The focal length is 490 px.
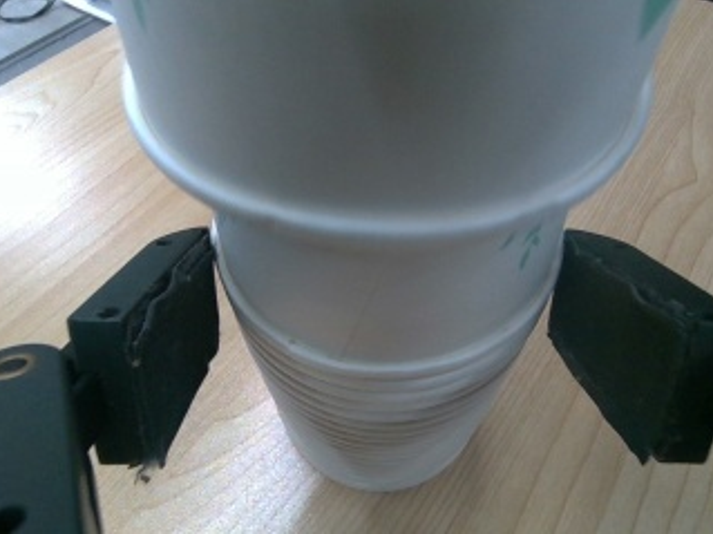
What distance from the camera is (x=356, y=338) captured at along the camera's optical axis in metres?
0.068

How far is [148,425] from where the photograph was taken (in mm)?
75

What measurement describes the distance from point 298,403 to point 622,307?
0.198 feet

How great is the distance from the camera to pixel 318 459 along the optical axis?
0.147m

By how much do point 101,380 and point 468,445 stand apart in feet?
0.430

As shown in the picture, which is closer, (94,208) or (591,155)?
(591,155)

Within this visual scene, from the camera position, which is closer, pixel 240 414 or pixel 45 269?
pixel 240 414

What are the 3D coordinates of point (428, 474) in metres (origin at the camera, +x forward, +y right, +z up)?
(0.155, 0.023, -0.067)

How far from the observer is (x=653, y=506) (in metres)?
0.155

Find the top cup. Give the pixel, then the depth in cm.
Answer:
(385, 99), 4.1 cm

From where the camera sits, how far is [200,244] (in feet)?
0.306

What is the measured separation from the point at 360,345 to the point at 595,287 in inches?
1.82

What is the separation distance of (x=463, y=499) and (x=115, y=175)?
0.223m

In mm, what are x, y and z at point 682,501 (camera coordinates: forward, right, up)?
(156, 106, -76)

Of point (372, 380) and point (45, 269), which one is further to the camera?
point (45, 269)

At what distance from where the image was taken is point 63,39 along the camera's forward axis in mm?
1433

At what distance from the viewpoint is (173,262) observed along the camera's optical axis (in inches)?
3.40

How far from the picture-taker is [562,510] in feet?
0.510
